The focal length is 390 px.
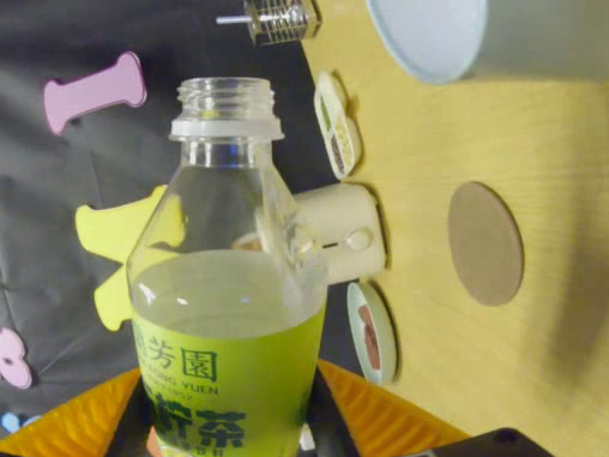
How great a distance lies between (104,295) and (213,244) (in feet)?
2.945

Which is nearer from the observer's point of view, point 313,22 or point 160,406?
point 160,406

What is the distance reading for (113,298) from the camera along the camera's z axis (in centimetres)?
84.5

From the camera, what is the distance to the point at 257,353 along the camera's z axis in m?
0.095

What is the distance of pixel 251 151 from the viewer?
3.98 inches

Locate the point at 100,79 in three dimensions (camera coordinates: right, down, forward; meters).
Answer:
(-0.469, -0.405, 0.754)

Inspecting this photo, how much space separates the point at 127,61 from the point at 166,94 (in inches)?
5.64

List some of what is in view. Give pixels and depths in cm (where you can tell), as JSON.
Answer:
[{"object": "round brown coaster", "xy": [486, 244]}, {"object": "uncapped juice bottle", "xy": [227, 311], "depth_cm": 9.2}]

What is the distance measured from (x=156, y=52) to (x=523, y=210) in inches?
33.13

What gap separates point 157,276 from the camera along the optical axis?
0.094 metres

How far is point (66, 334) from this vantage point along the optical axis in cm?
85.4

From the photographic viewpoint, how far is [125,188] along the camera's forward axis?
810 mm

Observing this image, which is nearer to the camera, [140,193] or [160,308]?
[160,308]

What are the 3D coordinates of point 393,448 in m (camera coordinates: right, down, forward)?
(0.027, 0.067, 0.086)

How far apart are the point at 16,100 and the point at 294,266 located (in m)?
1.053

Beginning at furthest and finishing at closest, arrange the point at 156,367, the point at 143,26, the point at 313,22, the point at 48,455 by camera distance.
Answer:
the point at 143,26 → the point at 313,22 → the point at 156,367 → the point at 48,455

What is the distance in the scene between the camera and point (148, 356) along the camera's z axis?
99 millimetres

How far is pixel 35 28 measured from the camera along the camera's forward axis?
2.314 feet
